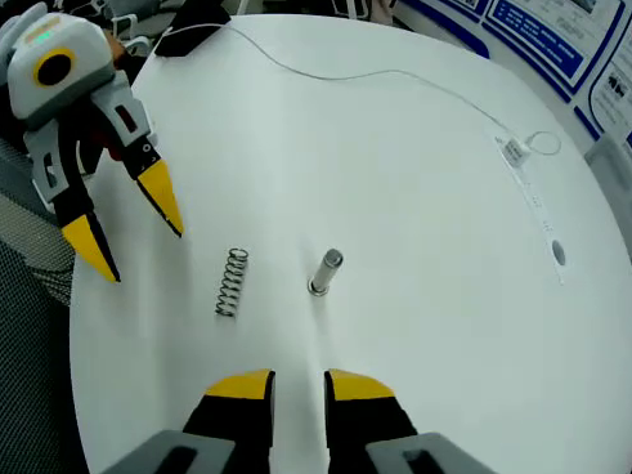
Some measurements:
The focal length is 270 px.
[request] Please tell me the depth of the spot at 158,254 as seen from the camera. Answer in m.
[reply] Approx. 0.198 m
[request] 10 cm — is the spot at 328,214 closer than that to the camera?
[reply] No
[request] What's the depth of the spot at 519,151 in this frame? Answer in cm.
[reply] Approx. 31.8 cm
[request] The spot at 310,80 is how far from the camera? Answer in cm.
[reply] Approx. 34.5 cm
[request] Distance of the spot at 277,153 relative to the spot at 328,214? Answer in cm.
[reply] Approx. 8.6 cm
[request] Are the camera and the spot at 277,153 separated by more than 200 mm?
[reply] Yes
